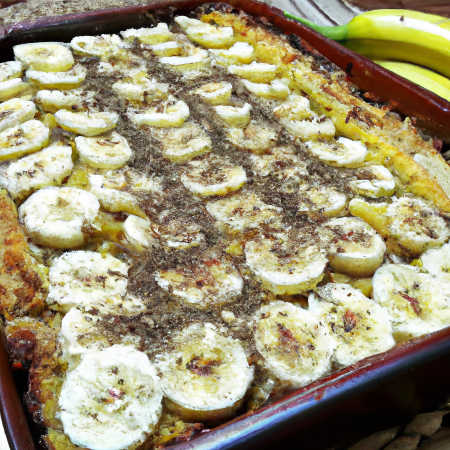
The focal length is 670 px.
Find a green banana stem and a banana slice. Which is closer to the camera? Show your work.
Green banana stem: at (322, 30), depth ≈ 37.2 cm
Banana slice: at (204, 375), depth ≈ 22.3 cm
Comparison: 22.3 < 37.2
Closer to the camera: banana slice
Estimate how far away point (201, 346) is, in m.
0.231
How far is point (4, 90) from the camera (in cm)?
30.1
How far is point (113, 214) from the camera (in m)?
0.269
